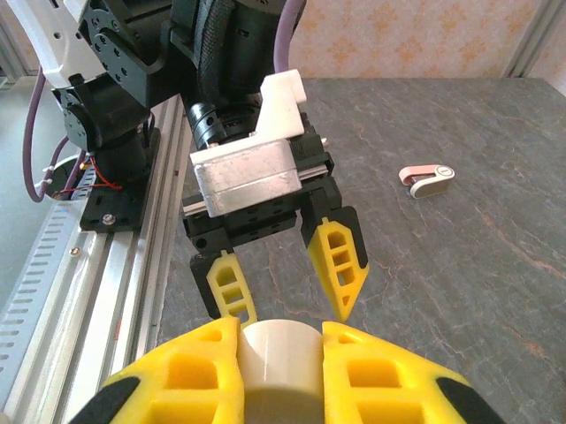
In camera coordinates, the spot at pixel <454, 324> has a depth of 0.342 m.
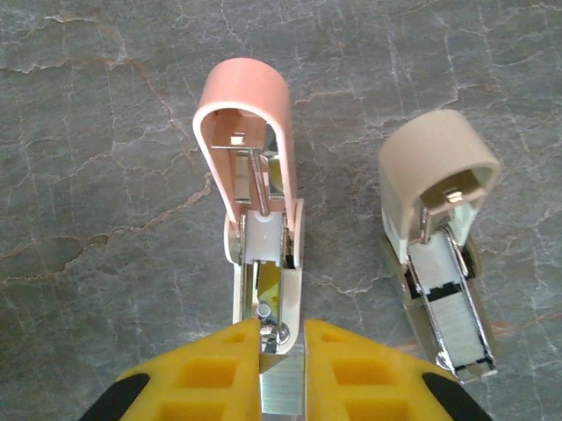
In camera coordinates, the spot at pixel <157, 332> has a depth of 0.153 m.
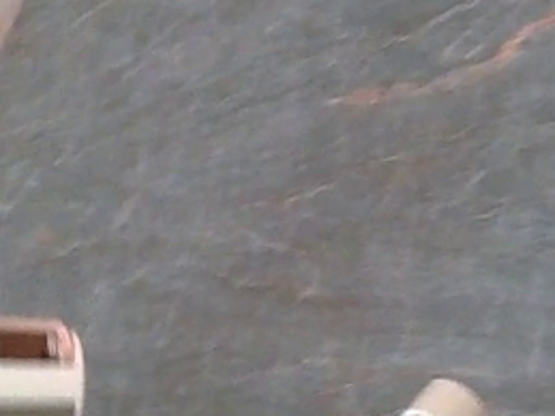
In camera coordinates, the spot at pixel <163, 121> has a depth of 0.512 m.
